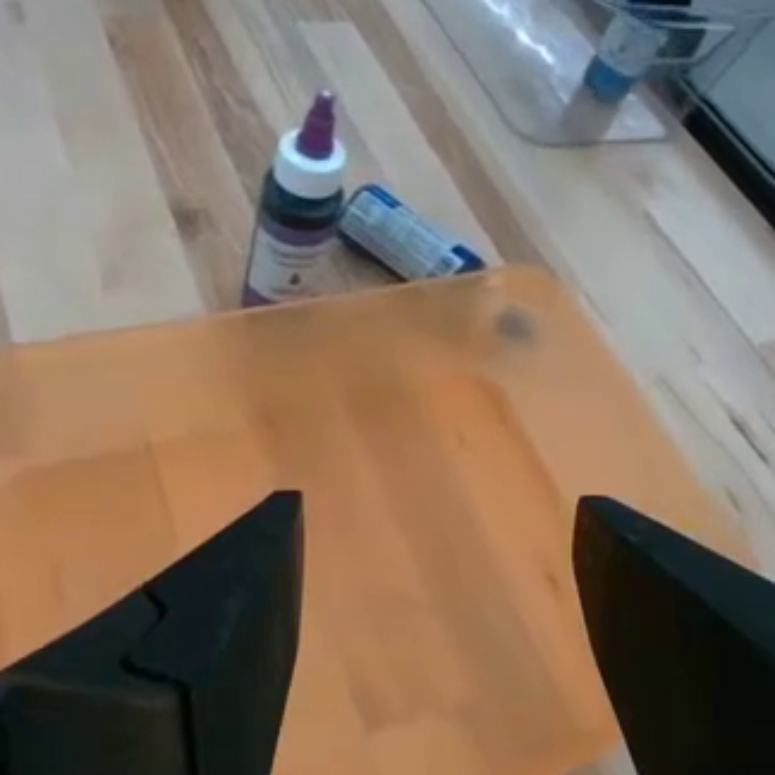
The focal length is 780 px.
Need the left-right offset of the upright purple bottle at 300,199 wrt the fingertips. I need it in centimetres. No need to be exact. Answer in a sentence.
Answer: The left-right offset of the upright purple bottle at 300,199 with respect to the end effector is 4 cm to the left.
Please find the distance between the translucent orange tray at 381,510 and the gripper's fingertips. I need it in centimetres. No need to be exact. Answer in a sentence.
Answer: Measured at the fingertips, my distance to the translucent orange tray at 381,510 is 23 cm.
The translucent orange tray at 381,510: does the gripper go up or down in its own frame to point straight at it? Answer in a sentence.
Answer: In the end effector's frame, pointing straight at the translucent orange tray at 381,510 requires the gripper to move down.
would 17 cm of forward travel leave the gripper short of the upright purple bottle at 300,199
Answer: Yes
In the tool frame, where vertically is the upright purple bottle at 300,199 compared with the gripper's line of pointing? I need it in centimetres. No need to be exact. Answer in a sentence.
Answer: Viewed through the wrist-mounted camera, the upright purple bottle at 300,199 is displaced vertically from the gripper's boresight by 2 cm up.
